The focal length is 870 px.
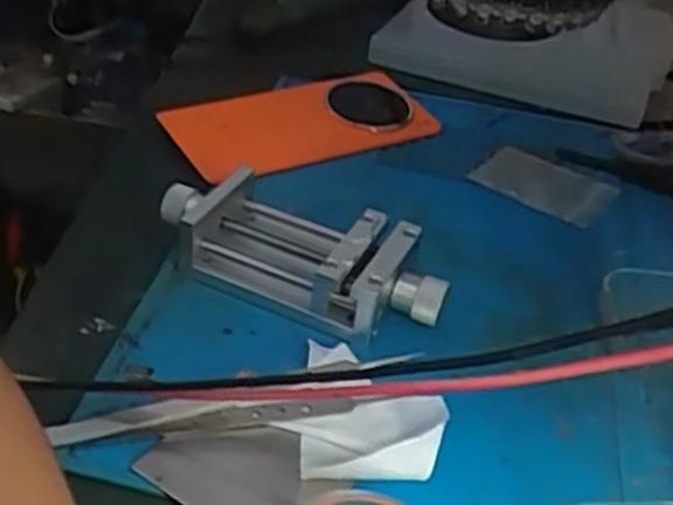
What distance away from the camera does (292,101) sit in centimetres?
55.5

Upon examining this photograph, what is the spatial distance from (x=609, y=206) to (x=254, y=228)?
0.668 ft

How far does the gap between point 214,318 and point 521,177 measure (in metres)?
0.202

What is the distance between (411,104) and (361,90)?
34 millimetres

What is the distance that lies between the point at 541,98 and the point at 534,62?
6.6 cm

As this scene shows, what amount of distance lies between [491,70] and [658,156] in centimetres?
11.3

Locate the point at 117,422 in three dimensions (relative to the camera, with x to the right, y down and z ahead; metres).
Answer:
(-0.082, 0.064, 0.322)

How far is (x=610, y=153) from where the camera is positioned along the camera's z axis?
53.0cm

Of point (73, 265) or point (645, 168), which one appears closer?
point (73, 265)

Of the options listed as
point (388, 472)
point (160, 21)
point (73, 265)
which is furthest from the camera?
point (160, 21)

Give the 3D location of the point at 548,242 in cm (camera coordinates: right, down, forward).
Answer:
(11.1, -0.5, 46.0)

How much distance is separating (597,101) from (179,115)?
26.2cm

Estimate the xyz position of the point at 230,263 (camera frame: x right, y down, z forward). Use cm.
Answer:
(-4.8, 0.5, 39.3)

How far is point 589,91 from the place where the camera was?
1.755 feet

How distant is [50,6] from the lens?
3.590ft

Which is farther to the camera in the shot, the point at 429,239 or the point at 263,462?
the point at 429,239

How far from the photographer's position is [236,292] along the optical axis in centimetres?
39.2

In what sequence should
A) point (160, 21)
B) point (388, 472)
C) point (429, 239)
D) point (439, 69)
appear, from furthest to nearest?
point (160, 21), point (439, 69), point (429, 239), point (388, 472)

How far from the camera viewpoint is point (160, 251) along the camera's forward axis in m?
0.415

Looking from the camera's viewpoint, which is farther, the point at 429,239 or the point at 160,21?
the point at 160,21

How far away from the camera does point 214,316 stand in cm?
38.4

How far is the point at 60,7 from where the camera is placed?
1.106 meters

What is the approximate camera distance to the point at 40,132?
974 millimetres
